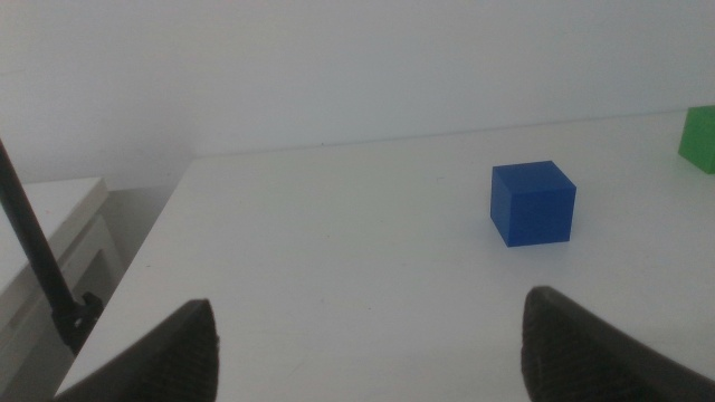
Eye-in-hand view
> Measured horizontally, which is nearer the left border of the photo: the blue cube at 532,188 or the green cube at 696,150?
the blue cube
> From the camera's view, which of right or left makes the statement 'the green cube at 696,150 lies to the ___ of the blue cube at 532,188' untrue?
left
